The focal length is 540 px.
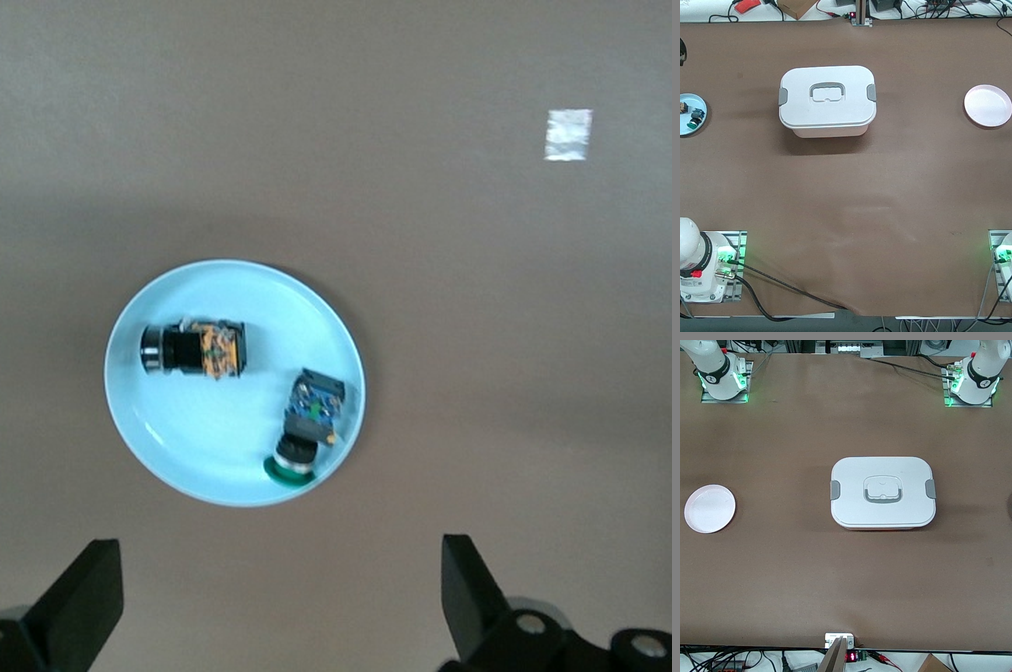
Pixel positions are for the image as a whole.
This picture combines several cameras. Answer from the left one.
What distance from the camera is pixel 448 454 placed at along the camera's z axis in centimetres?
40.5

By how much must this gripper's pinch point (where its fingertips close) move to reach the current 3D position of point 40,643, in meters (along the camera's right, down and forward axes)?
(-0.044, -0.002, -0.057)

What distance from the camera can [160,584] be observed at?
17.81 inches

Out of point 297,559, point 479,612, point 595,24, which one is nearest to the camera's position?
point 479,612

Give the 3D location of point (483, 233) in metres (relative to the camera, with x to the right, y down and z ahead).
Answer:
(0.097, -0.067, 0.359)

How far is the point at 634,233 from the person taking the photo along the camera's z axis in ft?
1.164

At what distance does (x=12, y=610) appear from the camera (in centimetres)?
44.8

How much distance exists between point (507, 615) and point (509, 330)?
11.27 inches

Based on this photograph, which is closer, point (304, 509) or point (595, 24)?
point (595, 24)

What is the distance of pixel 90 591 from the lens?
0.127m

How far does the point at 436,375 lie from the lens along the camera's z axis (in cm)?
38.9

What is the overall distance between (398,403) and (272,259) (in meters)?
0.137

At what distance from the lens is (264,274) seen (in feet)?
1.199

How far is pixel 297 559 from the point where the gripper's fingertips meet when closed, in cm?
30.0

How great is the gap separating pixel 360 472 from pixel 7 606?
1.130 feet

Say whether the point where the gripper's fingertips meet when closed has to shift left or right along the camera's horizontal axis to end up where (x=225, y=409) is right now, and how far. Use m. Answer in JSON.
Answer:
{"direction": "left", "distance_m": 0.066}

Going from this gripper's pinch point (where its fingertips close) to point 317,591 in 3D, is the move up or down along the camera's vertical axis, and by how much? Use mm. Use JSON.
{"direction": "down", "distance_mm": 148}

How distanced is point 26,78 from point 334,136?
0.202m

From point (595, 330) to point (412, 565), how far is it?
0.229 meters

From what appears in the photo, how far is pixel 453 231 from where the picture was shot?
1.179ft

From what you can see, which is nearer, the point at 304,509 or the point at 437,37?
the point at 437,37

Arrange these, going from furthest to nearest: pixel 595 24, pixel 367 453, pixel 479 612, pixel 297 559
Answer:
1. pixel 297 559
2. pixel 367 453
3. pixel 595 24
4. pixel 479 612

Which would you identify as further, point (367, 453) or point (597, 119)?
point (367, 453)

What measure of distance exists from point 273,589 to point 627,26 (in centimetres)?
47.0

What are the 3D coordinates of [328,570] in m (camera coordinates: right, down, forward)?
(-0.006, 0.192, 0.440)

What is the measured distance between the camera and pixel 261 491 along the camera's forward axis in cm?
40.5

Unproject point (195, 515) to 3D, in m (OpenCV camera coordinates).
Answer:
(-0.114, 0.145, 0.432)
